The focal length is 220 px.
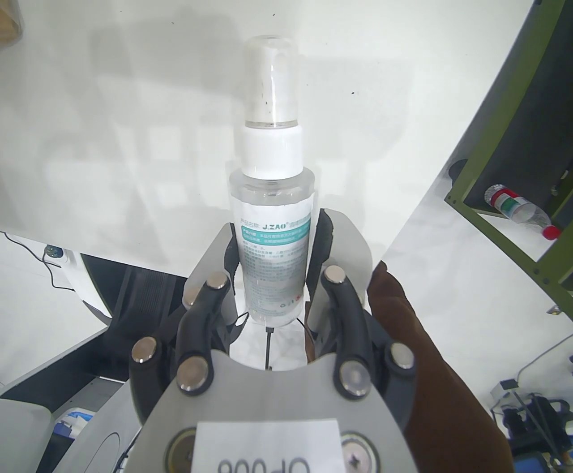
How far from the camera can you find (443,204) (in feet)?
2.506

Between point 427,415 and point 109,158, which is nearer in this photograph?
point 109,158

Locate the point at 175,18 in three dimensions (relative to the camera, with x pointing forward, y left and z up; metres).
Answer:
(0.082, 0.043, 0.086)

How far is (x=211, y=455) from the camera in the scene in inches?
1.62

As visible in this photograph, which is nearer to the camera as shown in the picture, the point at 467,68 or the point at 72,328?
the point at 467,68

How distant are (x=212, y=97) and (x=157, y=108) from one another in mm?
29

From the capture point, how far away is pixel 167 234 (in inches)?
5.83

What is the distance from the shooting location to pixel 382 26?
7.8cm

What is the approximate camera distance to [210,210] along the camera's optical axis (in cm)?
13.4

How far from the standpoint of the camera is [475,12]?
71 mm

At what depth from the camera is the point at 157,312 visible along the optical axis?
23.82 inches

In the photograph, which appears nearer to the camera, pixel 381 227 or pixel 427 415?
pixel 381 227

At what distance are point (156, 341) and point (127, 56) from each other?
0.398 feet

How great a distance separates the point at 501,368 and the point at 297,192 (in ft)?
7.937

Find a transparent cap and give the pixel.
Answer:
(271, 83)

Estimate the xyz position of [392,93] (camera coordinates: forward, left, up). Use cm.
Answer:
(9.1, -4.9, 5.8)

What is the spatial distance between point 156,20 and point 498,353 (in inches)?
86.82

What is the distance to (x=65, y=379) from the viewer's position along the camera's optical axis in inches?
17.28
